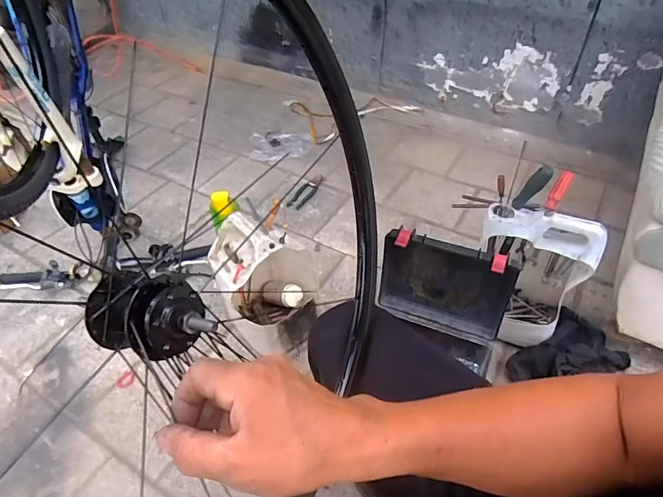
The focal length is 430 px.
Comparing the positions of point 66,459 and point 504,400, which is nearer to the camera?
point 504,400

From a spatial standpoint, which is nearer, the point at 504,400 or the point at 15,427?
the point at 504,400

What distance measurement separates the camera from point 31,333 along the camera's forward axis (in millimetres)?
1100

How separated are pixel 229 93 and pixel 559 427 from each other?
7.386ft

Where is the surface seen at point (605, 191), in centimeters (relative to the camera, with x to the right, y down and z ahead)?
(89.1, -18.6, 141.2)

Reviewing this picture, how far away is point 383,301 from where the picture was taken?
1.062 meters

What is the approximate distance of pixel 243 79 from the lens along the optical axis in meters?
2.171

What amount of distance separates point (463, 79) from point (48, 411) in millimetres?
1668

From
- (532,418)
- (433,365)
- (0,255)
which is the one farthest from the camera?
(0,255)

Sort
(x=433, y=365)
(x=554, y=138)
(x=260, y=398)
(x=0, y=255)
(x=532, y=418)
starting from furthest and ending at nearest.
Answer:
(x=554, y=138) > (x=0, y=255) > (x=433, y=365) > (x=532, y=418) > (x=260, y=398)

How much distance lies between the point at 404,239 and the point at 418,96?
1.092 meters

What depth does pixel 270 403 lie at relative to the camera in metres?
0.291

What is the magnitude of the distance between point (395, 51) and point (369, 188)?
144.2cm

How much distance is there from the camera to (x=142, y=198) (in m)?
1.496

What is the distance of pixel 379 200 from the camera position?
1482mm

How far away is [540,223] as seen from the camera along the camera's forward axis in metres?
0.879

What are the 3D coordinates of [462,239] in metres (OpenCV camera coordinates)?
(0.404, -0.029, 1.335)

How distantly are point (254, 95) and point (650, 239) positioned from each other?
1.697 metres

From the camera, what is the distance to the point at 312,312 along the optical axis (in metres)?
0.990

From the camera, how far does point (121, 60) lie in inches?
82.10

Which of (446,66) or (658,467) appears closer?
(658,467)

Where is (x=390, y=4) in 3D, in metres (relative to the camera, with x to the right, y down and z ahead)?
(0.225, -0.927, 1.651)

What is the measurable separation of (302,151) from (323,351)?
119.7 centimetres
